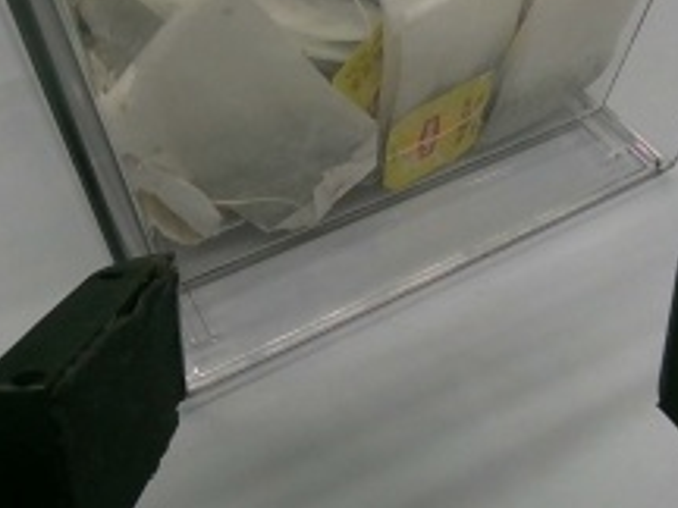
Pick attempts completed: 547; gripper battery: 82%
- Say which is more distant from the camera: the spot at pixel column 189, row 249 or the box seen at column 353, row 86. Reply in plain English.
- The spot at pixel column 189, row 249 is further.
- Say the depth of the spot at pixel column 130, row 362. Reply in plain English.
- I'd say 3.1 inches.
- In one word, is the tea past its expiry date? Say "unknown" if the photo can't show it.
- Unknown
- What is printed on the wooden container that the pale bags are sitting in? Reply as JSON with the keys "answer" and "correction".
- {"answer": null, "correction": "The container is not wooden; it is made of clear, see-through material."}
- What's the z-distance of the spot at pixel column 105, row 393 from the camera? Reply in plain English.
- It's about 2.8 inches away.
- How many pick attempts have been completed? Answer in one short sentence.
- 547 pick attempts have been completed.
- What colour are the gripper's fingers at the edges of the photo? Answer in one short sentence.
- The gripper's fingers are black.
